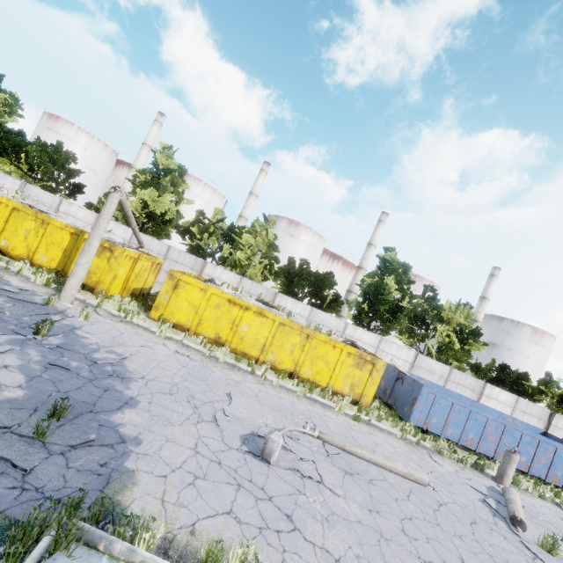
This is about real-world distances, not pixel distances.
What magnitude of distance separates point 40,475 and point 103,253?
1192cm

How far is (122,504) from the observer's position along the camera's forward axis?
395 centimetres

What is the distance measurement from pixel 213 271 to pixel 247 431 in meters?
15.3

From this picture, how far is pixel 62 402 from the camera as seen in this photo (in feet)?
16.6

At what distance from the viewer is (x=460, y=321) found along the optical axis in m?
24.8

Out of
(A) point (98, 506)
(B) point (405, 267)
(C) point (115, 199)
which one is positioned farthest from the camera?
(B) point (405, 267)

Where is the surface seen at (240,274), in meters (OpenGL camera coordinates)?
(-3.34, 0.61, -23.02)

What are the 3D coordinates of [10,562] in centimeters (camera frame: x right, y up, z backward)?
(-272, -281, -282)

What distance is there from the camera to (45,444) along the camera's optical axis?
4.36m

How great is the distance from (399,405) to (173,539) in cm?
1458

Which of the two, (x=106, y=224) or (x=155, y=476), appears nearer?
(x=155, y=476)

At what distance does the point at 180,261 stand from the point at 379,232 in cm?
4076

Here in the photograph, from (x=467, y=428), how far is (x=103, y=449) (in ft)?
54.3

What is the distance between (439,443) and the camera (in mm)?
13500

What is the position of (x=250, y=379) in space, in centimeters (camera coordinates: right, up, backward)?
(-125, -393, -1129)

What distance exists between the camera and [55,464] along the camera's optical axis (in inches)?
162

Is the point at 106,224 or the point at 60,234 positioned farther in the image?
the point at 60,234

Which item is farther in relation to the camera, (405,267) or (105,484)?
(405,267)

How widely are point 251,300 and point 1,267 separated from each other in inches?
422

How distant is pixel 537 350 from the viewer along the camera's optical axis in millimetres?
52469

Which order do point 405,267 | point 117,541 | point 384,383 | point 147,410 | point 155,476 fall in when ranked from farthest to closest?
1. point 405,267
2. point 384,383
3. point 147,410
4. point 155,476
5. point 117,541

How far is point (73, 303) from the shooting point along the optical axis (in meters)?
11.0

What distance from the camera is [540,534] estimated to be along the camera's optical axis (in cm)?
793
